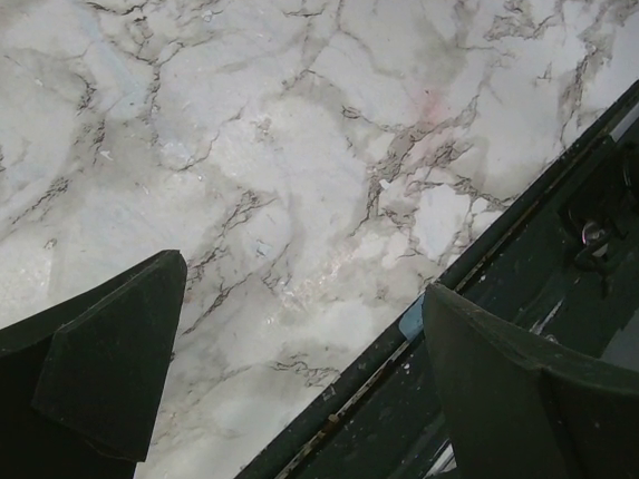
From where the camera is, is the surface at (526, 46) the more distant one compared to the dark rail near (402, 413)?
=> yes
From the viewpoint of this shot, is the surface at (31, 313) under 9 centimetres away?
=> no
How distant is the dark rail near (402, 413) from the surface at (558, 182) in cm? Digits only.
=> 23
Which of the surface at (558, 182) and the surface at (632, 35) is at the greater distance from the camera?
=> surface at (632, 35)
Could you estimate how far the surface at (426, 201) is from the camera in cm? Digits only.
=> 30
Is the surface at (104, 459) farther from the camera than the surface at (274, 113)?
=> no
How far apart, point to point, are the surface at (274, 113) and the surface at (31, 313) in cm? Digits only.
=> 17
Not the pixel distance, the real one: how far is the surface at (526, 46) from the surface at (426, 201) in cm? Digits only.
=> 18
